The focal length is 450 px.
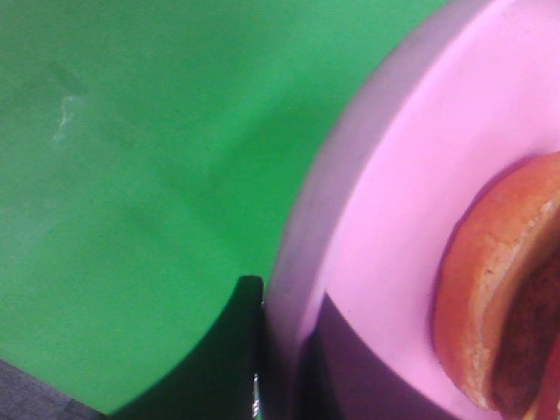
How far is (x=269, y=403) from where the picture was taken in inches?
3.78

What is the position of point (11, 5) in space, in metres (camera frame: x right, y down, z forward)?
(-0.127, -0.097, 0.212)

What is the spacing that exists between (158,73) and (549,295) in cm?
21.0

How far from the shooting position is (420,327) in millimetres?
158

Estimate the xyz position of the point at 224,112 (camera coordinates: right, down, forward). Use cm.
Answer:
(-3.4, -5.9, 27.4)

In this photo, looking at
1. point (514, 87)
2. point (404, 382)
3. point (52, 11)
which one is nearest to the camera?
point (404, 382)

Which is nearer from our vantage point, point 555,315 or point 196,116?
point 555,315

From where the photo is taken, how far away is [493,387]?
15.9cm

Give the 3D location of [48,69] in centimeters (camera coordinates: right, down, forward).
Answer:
(-11.4, -7.0, 22.4)

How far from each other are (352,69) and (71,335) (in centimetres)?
24.4

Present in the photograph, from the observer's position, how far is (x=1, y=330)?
0.773ft

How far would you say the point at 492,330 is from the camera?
5.87 inches

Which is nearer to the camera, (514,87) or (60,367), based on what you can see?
(514,87)

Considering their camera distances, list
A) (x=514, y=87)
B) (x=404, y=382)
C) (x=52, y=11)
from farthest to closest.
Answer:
(x=52, y=11) > (x=514, y=87) > (x=404, y=382)

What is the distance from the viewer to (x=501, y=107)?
0.14 metres

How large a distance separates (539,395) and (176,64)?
22.5 centimetres

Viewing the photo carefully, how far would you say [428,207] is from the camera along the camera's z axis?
142 mm

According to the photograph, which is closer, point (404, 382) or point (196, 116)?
point (404, 382)

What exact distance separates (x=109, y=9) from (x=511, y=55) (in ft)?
0.63

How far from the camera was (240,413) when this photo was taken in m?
0.06

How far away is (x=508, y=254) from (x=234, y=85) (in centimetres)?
18.8

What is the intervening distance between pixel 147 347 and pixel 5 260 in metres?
0.09

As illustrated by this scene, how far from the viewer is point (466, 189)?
0.15m
